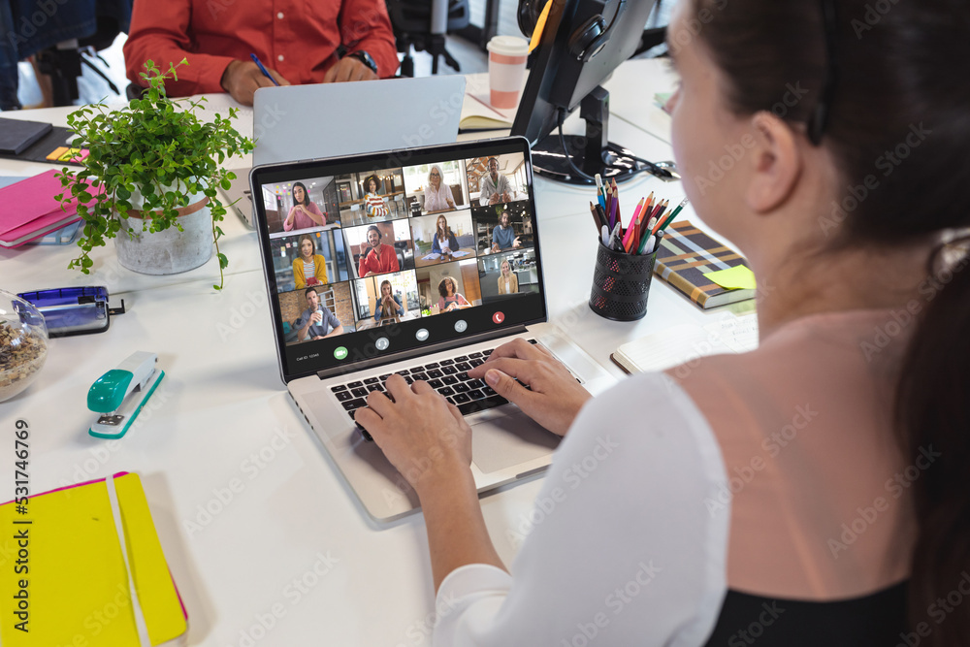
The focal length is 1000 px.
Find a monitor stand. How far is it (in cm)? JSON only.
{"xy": [588, 149], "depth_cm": 177.9}
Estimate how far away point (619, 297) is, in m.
1.346
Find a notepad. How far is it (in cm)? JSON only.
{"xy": [688, 344], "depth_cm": 130.7}
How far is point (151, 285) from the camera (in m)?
1.344
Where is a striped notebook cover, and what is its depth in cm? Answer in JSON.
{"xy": [696, 263], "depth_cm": 147.5}
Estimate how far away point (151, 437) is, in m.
1.105
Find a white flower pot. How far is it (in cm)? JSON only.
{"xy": [167, 241], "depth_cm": 133.8}
